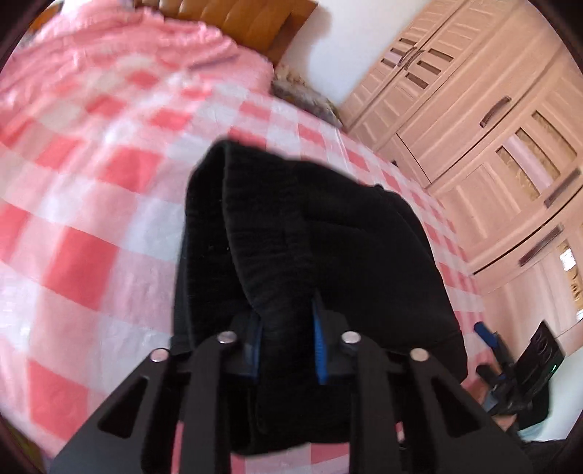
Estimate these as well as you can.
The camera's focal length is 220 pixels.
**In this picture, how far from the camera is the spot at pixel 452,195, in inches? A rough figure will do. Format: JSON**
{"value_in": 26}

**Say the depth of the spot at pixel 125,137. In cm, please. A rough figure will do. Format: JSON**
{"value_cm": 19}

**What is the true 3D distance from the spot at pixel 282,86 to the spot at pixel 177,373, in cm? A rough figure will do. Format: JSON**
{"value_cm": 147}

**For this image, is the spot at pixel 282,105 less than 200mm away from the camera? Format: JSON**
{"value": false}

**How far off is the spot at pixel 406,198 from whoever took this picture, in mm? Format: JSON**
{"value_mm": 474}

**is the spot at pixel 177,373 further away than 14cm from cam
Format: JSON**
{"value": false}

